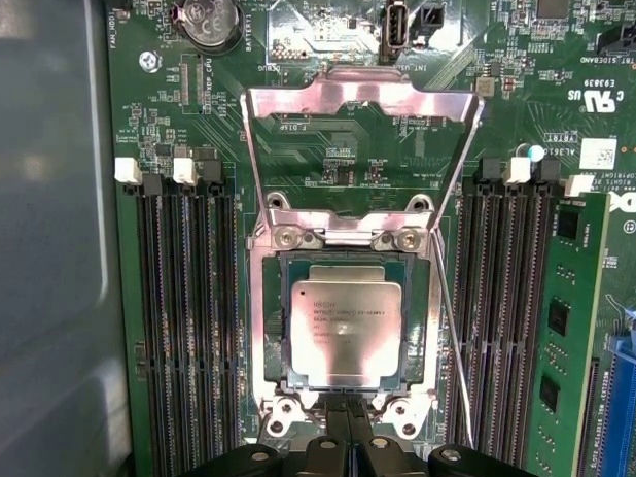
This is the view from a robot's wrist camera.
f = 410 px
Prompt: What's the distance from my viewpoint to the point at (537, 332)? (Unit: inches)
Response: Maybe 6.2 in.

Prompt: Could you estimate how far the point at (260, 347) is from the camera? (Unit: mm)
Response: I'd estimate 165 mm.

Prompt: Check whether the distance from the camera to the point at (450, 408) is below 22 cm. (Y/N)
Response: Y

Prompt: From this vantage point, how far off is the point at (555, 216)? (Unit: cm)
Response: The camera is 14.8 cm from the point at (555, 216).

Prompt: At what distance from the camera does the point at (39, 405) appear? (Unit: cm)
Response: About 12.7 cm from the camera.

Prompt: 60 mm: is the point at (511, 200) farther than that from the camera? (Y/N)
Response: Y

